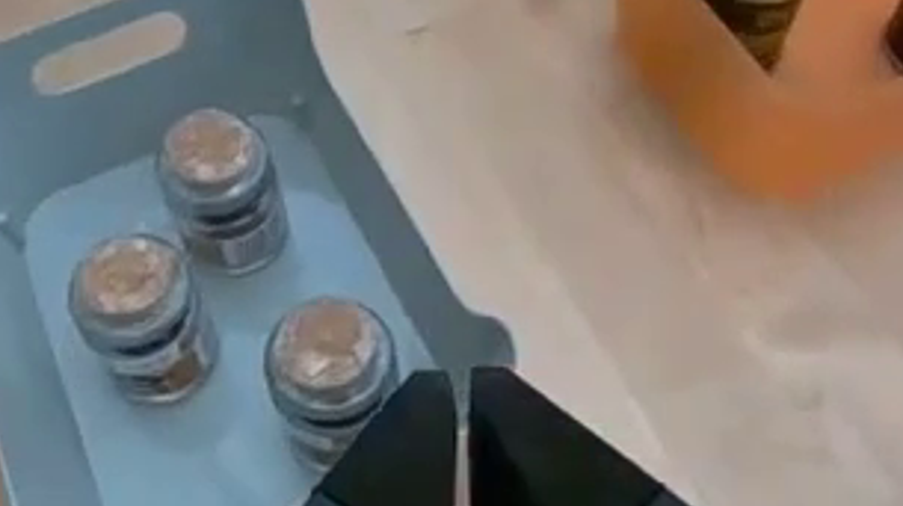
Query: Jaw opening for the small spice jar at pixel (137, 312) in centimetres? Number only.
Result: 3.7
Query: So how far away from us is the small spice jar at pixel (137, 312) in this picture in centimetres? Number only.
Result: 29.3
